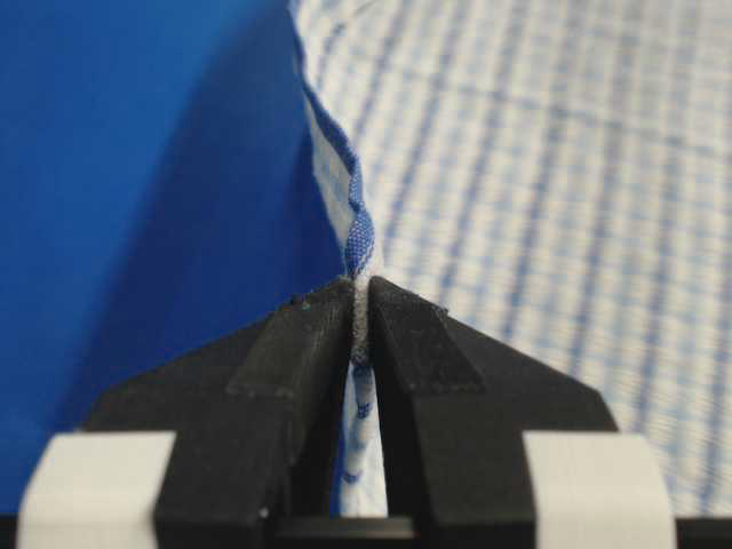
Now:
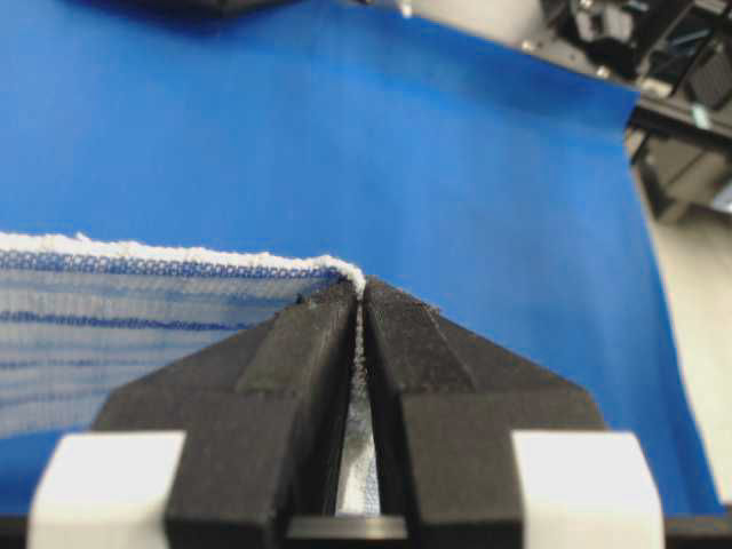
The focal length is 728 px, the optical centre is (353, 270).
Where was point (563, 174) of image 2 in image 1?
out of view
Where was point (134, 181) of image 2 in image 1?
out of view
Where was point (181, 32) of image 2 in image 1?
out of view
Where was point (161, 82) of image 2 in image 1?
out of view
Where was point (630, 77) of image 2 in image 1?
out of view
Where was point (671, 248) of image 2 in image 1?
out of view
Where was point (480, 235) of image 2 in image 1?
out of view
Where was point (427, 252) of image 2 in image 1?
out of view
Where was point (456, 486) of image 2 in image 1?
on the gripper
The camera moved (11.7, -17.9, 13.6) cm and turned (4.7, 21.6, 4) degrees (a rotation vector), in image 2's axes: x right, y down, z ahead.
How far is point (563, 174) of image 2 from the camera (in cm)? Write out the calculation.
Same point in image 1: out of view, so can't triangulate
Depth ~ 44.4 cm
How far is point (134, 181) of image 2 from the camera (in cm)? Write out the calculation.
Same point in image 1: out of view, so can't triangulate
Depth ~ 32.5 cm
